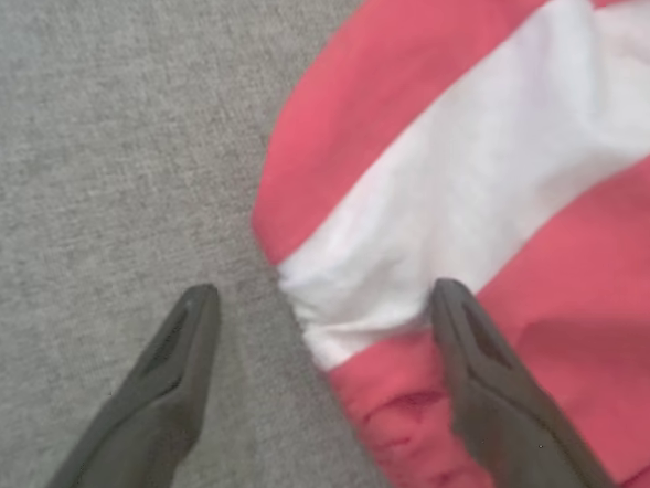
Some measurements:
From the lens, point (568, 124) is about 0.109 metres away.
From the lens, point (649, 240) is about 0.106 metres away.
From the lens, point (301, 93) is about 0.103 metres away.
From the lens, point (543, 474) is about 0.066 metres away.
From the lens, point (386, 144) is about 0.106 metres away.
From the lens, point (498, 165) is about 0.110 metres away.
